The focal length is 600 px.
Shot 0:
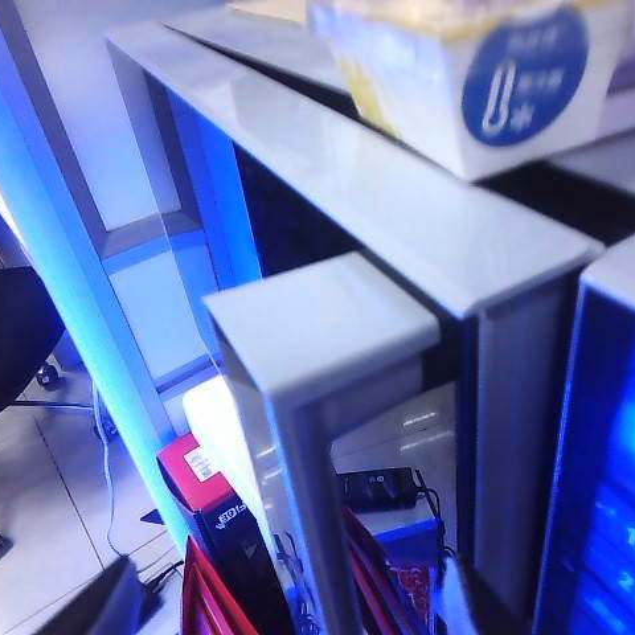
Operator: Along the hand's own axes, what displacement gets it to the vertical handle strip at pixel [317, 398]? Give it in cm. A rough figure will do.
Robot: 0 cm to the right / 1 cm up / 2 cm forward
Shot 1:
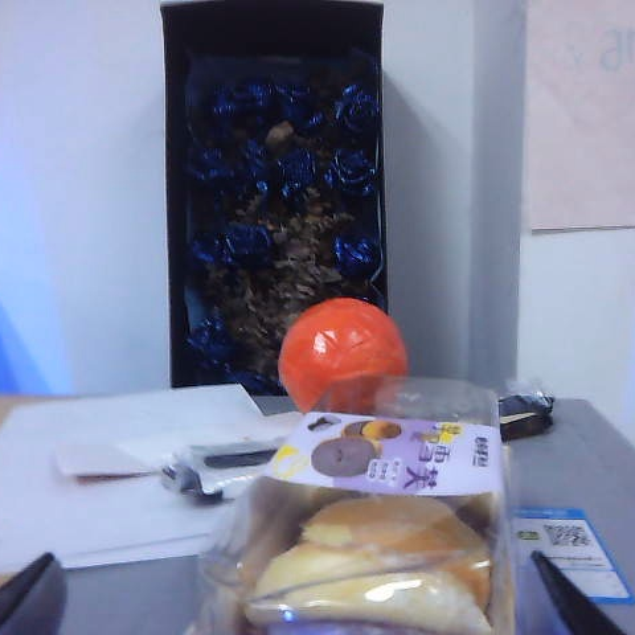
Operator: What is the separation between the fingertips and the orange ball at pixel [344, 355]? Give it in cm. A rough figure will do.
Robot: 24 cm
